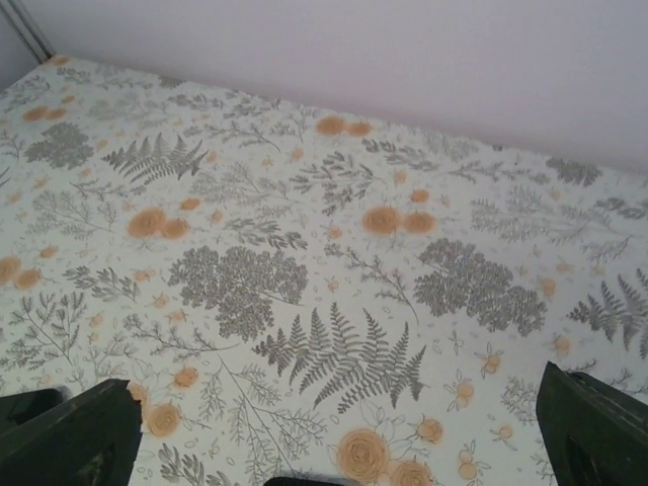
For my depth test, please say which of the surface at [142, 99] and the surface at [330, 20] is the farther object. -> The surface at [142, 99].
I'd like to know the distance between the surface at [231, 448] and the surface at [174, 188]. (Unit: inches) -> 13.0 in.
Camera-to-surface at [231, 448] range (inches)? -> 14.0 in.
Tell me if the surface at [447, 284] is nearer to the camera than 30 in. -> Yes.
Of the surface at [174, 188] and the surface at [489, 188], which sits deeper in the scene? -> The surface at [174, 188].
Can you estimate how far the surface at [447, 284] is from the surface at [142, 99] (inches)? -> 22.0 in.
